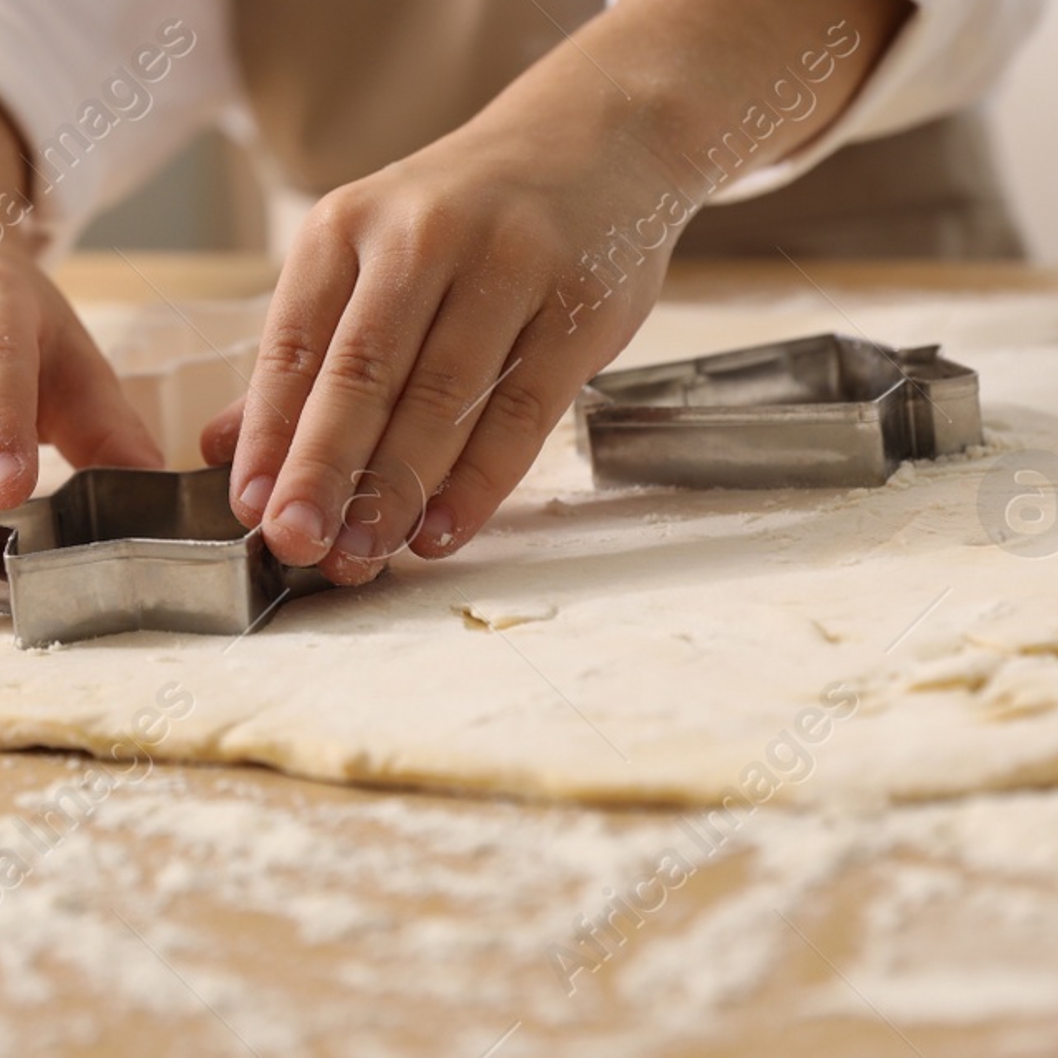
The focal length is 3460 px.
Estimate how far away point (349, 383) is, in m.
0.697
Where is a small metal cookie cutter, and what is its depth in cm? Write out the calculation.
Position in the image: (776, 415)
Endpoints: (586, 430), (974, 398)
Apparent span = sqrt((974 - 586)^2 + (430 - 398)^2) = 389 px
Physical span ≈ 8.2 cm
Depth = focal length * physical span / apparent span = 3460 * 8.2 / 389 = 72.9 cm
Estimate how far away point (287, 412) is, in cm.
70.6
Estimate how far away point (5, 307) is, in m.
0.752
